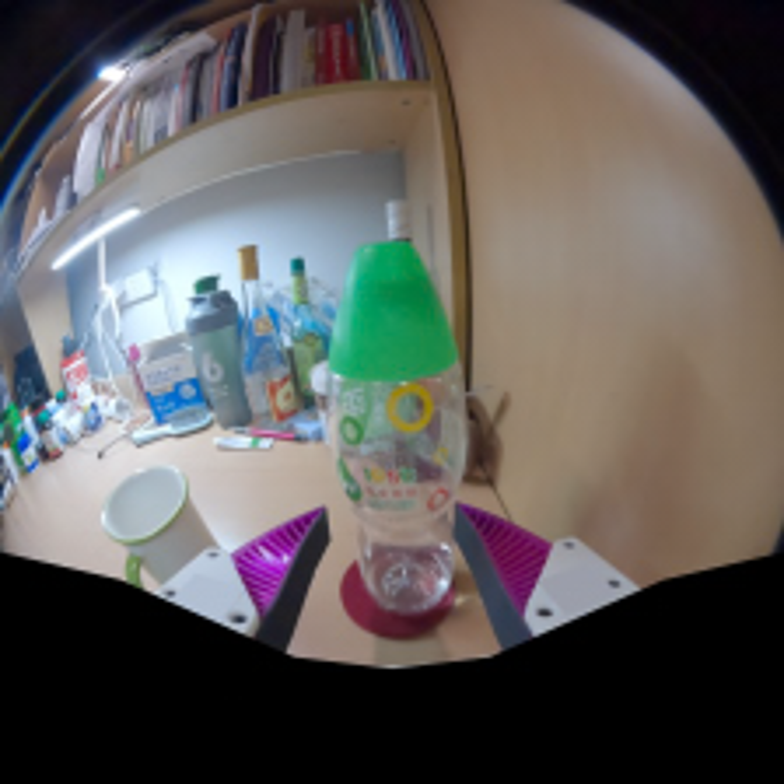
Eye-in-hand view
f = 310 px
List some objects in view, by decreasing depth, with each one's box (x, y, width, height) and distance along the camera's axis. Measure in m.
- green glass bottle: [290, 259, 36, 151], 0.451 m
- clear bottle green cap: [192, 276, 28, 18], 0.438 m
- gray shaker bottle: [186, 276, 66, 151], 0.376 m
- red round coaster: [340, 560, 115, 77], 0.200 m
- clear bottle green cap: [329, 242, 129, 140], 0.107 m

